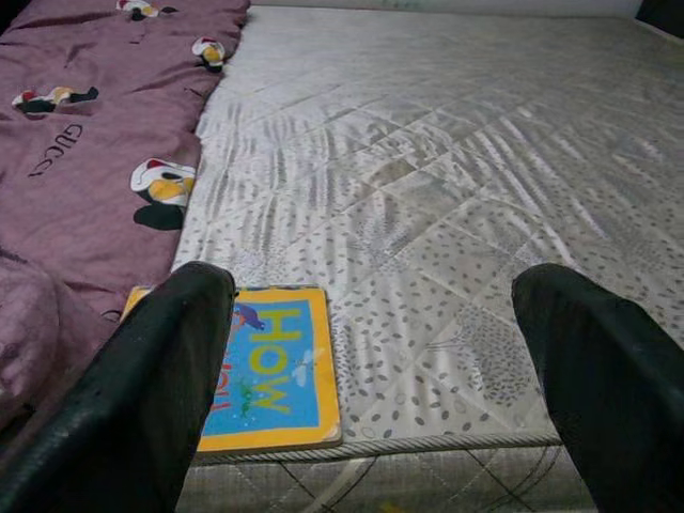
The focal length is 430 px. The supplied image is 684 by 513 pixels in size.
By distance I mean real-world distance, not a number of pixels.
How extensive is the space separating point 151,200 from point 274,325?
23.7 centimetres

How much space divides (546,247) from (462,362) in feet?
0.692

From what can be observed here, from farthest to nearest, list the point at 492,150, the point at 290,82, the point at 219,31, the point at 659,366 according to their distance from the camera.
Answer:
the point at 219,31
the point at 290,82
the point at 492,150
the point at 659,366

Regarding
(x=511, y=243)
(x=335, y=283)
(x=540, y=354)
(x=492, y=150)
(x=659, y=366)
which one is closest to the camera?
(x=659, y=366)

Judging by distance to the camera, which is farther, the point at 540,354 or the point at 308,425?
the point at 308,425

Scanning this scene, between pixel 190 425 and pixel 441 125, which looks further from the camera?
pixel 441 125

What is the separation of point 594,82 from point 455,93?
1.144 feet

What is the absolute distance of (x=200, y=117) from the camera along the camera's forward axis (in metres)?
0.724

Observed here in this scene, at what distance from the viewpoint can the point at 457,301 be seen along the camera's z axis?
0.441 m

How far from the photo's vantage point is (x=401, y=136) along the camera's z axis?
706mm

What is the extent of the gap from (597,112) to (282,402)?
2.673 feet

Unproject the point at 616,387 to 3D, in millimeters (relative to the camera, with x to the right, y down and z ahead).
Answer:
(43, 21, 68)

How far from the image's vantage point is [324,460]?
32.0 centimetres

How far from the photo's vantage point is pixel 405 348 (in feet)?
1.300

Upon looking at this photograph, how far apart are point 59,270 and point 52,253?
3.2 cm

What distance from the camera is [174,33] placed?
0.925m

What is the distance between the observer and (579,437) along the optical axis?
0.257 ft

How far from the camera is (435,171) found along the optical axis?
628 millimetres

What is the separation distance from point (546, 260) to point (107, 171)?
1.765ft

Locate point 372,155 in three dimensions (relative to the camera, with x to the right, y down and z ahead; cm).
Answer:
(4.4, -14.5, 65.4)

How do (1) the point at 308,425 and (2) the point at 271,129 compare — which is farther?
(2) the point at 271,129

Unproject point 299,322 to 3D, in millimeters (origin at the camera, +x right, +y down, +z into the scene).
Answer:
(-40, 65, 405)

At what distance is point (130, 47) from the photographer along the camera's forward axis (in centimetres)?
86.2
